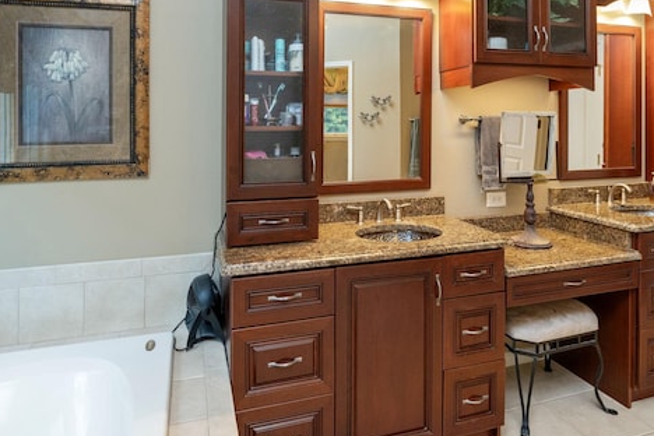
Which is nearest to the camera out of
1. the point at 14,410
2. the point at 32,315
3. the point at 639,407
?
the point at 14,410

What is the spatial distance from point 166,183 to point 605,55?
8.73ft

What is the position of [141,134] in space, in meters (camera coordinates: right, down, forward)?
(-0.79, -0.36, 2.06)

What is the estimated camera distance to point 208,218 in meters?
2.21

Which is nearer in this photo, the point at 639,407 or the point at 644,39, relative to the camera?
the point at 639,407

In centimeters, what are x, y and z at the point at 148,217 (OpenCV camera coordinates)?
(-79, 0, 213)

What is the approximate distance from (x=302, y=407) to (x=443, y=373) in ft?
1.97

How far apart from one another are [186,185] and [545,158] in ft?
6.35

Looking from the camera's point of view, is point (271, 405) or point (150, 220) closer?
point (271, 405)

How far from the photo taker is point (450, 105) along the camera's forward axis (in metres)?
2.55

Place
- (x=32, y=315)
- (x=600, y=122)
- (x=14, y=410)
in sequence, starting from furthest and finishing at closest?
(x=600, y=122) > (x=32, y=315) > (x=14, y=410)

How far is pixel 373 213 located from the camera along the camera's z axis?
2453 millimetres

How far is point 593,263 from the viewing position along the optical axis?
86.2 inches

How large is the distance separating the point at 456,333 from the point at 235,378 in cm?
90

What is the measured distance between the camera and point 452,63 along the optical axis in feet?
7.76

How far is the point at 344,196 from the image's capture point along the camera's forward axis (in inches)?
95.2

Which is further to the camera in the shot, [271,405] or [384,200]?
[384,200]

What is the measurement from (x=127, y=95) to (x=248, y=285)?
3.29 feet

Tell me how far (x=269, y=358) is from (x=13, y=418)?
90 centimetres

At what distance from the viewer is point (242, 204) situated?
6.24 feet

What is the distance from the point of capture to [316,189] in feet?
6.57

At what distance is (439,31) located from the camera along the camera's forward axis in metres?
2.46

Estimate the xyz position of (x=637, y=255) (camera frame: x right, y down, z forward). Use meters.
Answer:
(1.48, 0.18, 2.27)
